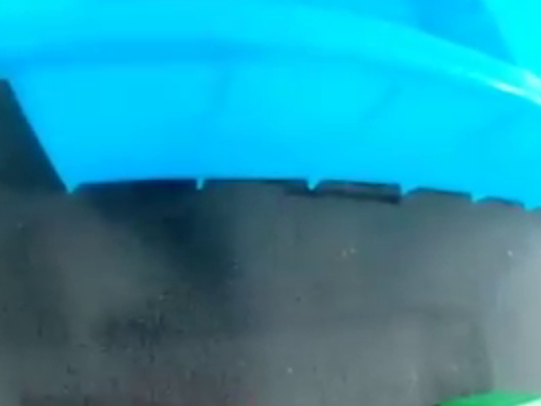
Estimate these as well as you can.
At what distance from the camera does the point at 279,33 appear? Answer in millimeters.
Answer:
63 mm, roughly.
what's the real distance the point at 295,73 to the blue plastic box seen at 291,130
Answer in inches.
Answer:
Looks like 0.9 in.
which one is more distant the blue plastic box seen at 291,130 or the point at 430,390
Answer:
Looks like the point at 430,390.
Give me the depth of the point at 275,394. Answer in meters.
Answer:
0.108 m or so.
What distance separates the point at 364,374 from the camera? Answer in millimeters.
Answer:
117 mm from the camera.
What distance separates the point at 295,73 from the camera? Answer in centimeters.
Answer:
It's roughly 7.5 cm from the lens.
